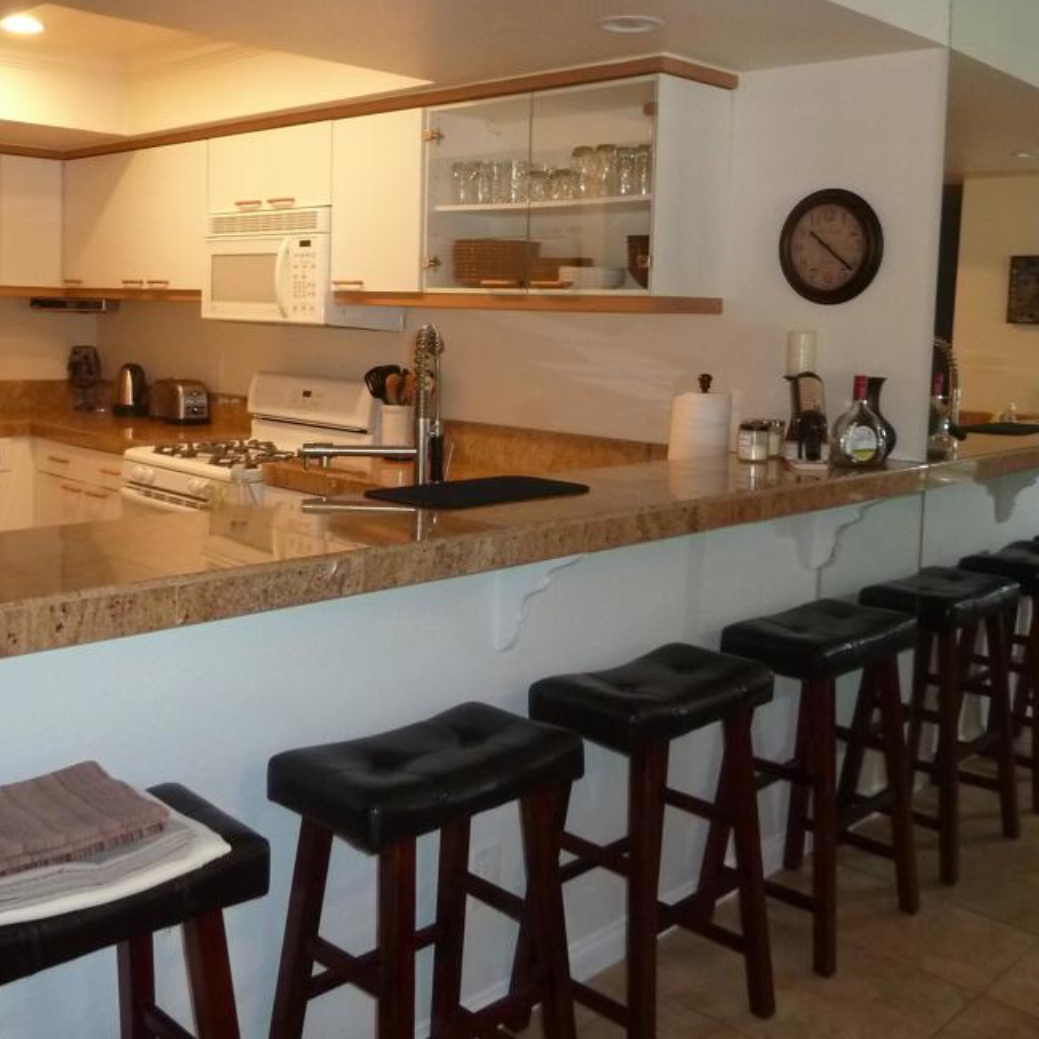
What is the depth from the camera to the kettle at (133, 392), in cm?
543.4
